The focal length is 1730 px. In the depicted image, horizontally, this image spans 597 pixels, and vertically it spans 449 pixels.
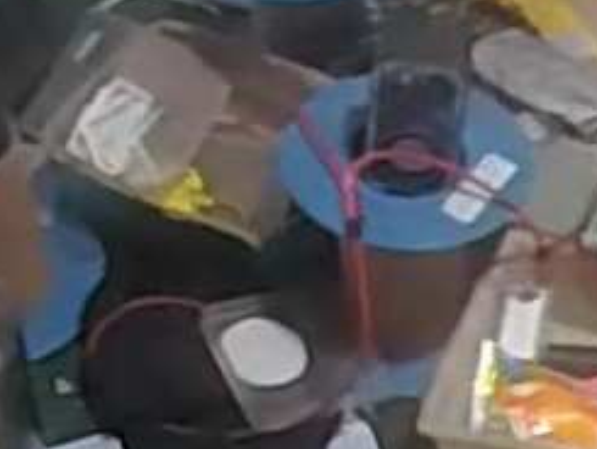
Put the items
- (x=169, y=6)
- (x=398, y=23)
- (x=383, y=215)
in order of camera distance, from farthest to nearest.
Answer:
(x=169, y=6)
(x=398, y=23)
(x=383, y=215)

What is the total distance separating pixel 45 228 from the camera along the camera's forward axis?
48.13 inches

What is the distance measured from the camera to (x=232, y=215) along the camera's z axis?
1.150 metres

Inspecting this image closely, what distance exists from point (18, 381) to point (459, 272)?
27.4cm

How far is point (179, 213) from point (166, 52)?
0.108 metres

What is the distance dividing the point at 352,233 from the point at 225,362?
140 mm

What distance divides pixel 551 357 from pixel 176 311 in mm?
244

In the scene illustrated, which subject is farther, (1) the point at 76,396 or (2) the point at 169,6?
(2) the point at 169,6

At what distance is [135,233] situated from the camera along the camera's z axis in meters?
1.202

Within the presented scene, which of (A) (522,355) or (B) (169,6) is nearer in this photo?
(A) (522,355)

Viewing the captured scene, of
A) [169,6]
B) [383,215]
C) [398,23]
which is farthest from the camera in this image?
[169,6]

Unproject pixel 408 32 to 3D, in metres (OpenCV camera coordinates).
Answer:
(0.076, -0.133, 1.198)

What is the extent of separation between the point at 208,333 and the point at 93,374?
0.078 metres

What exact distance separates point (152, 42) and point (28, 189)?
137 mm

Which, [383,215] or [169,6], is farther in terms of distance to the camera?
[169,6]

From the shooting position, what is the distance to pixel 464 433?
101.8 centimetres

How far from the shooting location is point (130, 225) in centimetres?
120.1

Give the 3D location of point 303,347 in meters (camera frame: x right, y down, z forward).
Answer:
(0.003, 0.078, 1.096)

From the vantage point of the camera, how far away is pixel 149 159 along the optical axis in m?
1.155

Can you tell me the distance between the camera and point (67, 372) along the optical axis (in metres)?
1.130

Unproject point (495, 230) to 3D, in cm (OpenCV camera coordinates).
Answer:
(11.7, 0.4, 102.5)

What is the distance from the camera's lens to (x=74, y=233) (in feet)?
3.959

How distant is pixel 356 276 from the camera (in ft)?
3.518
